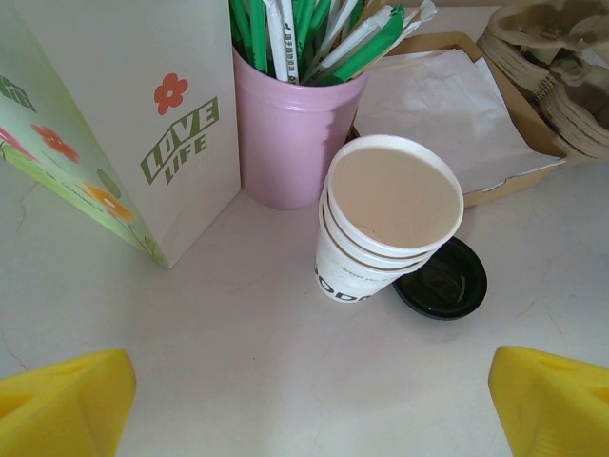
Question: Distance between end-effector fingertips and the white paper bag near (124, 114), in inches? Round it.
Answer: 7in

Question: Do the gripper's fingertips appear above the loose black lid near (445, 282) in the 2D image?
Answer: no

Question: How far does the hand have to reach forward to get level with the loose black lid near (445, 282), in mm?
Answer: 233mm

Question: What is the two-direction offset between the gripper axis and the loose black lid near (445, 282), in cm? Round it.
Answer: 13cm to the right / 13cm down

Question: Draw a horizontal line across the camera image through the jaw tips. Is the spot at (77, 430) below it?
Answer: yes

